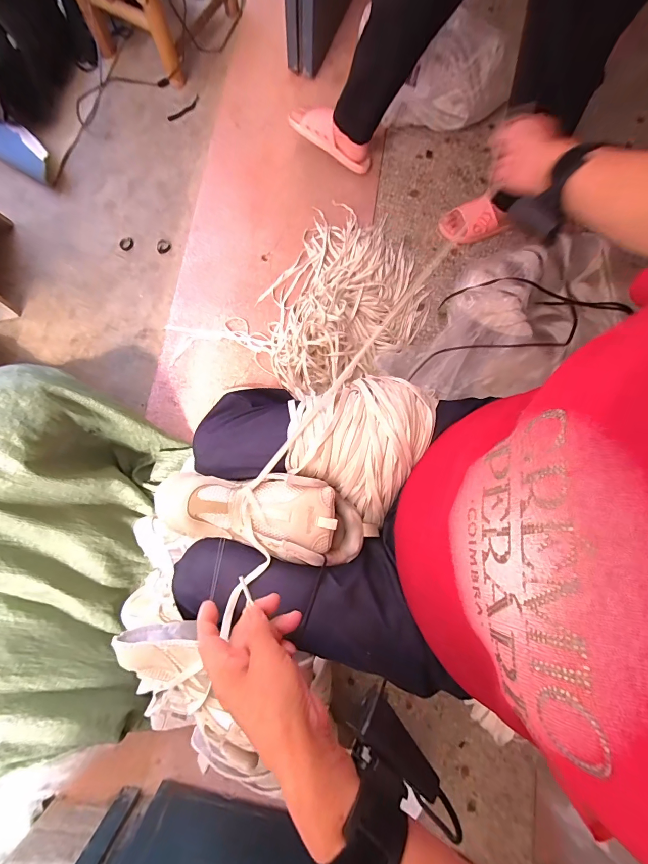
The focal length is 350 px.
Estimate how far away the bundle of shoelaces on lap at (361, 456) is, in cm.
42.6
